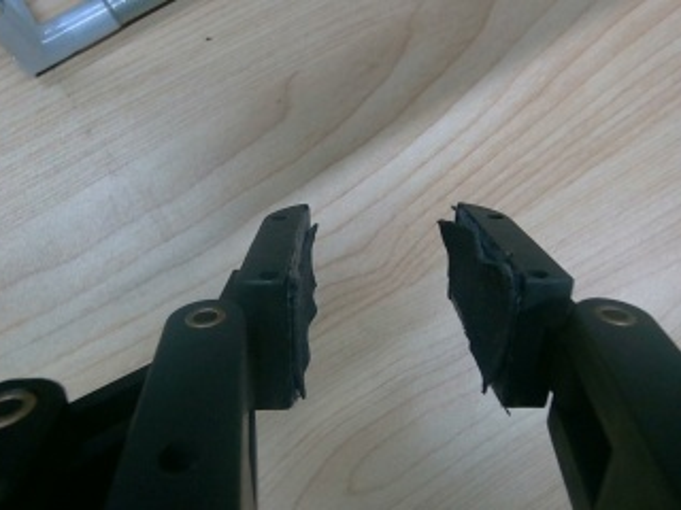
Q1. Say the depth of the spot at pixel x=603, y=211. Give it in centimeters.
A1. 15.9 cm.

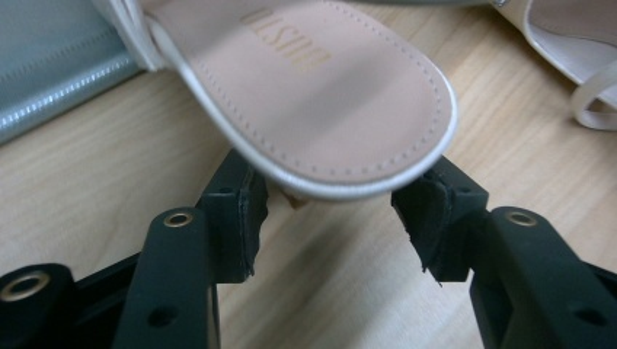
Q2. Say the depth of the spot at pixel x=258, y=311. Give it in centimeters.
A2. 11.0 cm.

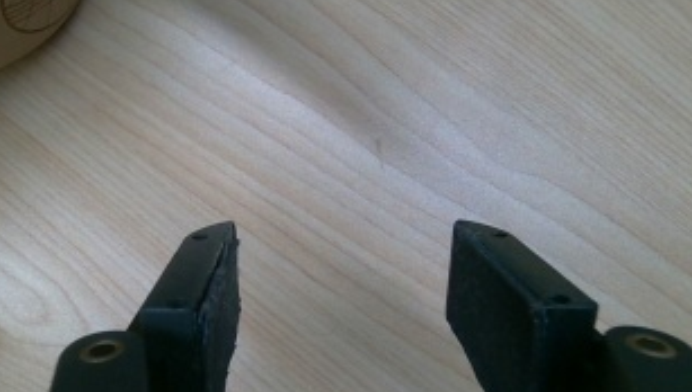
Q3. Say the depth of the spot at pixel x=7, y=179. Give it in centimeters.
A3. 14.3 cm.

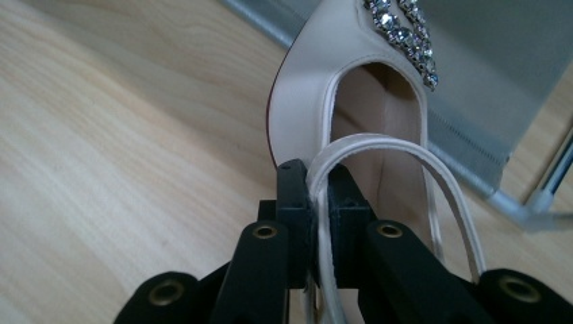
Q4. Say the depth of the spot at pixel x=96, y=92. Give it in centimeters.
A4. 19.2 cm.

